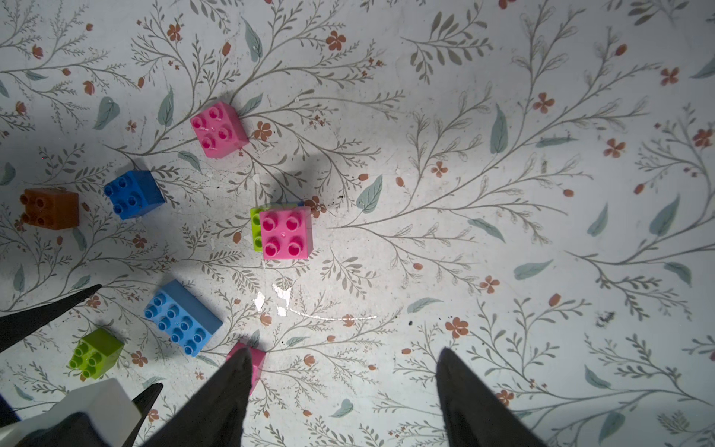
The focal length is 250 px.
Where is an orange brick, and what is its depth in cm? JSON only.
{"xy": [50, 205], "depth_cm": 22.9}
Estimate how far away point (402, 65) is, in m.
0.199
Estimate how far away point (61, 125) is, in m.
0.237
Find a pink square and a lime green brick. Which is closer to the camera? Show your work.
Pink square: at (217, 126), depth ≈ 20.3 cm
Lime green brick: at (98, 351), depth ≈ 25.1 cm
Depths: 20.3 < 25.1
Closer to the camera: pink square
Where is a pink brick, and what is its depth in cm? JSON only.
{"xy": [261, 354], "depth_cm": 25.0}
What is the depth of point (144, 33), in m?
0.215
